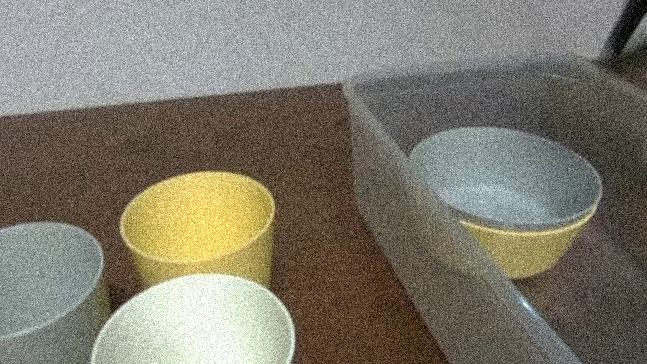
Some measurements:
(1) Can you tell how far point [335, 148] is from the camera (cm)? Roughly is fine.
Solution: approximately 51 centimeters
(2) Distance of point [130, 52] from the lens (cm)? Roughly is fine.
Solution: approximately 56 centimeters
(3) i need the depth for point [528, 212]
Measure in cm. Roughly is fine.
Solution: approximately 38 centimeters
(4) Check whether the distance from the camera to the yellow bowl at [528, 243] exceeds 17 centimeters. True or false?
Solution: true
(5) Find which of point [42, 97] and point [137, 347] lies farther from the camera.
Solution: point [42, 97]
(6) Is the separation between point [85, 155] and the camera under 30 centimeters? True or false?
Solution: false
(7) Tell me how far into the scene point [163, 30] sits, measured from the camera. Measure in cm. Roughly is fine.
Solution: approximately 55 centimeters
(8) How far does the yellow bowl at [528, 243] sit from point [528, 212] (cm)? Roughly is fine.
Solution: approximately 7 centimeters
